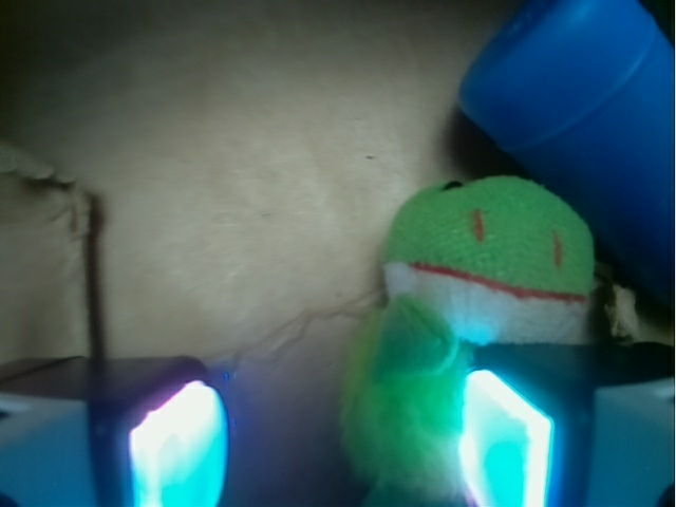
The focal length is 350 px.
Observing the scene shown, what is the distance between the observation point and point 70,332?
67mm

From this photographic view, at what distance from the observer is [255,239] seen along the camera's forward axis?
2.82 inches

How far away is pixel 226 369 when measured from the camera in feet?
0.23

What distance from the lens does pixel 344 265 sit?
0.236 ft

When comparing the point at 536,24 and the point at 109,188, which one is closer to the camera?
the point at 536,24

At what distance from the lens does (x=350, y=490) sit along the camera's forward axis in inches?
2.71

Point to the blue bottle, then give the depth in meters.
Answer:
[576, 117], 0.050 meters

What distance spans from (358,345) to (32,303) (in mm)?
67

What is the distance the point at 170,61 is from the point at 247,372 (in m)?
0.07

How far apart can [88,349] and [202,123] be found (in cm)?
5.2

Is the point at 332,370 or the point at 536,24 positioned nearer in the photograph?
the point at 536,24

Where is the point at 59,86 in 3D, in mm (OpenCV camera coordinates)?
(-58, -38, 71)

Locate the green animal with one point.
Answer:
(465, 318)

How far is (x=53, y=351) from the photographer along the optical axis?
6.6 centimetres

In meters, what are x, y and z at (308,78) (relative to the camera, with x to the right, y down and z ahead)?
(-0.003, -0.039, 0.075)

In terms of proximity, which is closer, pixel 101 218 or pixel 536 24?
pixel 536 24

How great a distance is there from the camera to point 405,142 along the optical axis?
74 mm

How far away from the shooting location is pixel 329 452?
0.07 meters

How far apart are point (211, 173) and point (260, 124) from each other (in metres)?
0.01
